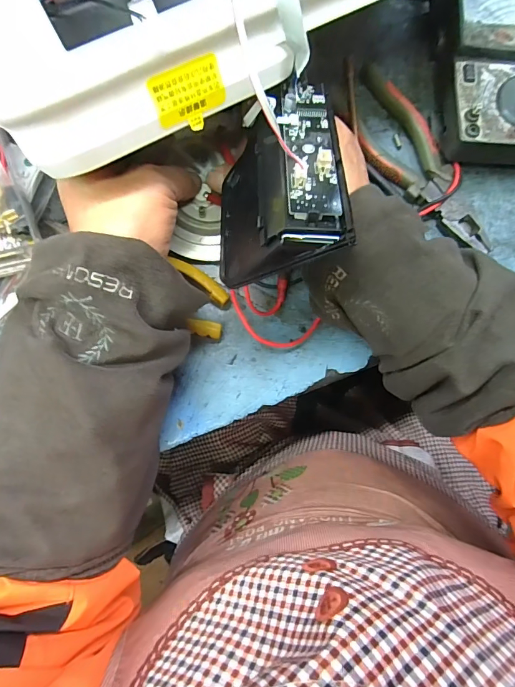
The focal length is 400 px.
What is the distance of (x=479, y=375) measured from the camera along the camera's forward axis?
0.770ft

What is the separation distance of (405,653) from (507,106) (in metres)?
0.37

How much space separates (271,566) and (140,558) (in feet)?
1.23

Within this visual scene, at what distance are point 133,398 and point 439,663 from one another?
18.5 centimetres

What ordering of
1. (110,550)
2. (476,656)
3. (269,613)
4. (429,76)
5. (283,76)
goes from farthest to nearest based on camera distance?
(429,76) > (110,550) > (283,76) > (269,613) > (476,656)

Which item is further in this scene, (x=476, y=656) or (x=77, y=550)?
(x=77, y=550)

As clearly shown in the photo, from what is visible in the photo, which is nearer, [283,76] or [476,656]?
[476,656]

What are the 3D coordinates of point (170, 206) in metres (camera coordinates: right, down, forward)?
(-0.056, -0.088, 0.258)

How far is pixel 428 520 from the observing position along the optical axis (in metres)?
0.34

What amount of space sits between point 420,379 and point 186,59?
0.22m

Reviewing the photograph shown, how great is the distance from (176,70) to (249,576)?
266mm

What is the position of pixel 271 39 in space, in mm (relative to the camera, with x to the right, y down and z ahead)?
(7, -160, 213)

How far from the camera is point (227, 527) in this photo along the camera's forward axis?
361 mm

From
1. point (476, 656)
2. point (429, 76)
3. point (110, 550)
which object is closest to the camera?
point (476, 656)

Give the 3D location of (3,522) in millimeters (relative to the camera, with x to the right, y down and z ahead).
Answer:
(-143, 101, 226)

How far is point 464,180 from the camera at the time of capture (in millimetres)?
352

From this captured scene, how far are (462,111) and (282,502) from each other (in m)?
0.35

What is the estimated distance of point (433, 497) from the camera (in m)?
0.38

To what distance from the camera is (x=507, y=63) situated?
1.066 ft

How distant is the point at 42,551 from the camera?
0.748ft

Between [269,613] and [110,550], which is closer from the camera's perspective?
[269,613]

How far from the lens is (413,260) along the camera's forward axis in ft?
0.78

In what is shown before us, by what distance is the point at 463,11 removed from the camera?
0.33 metres
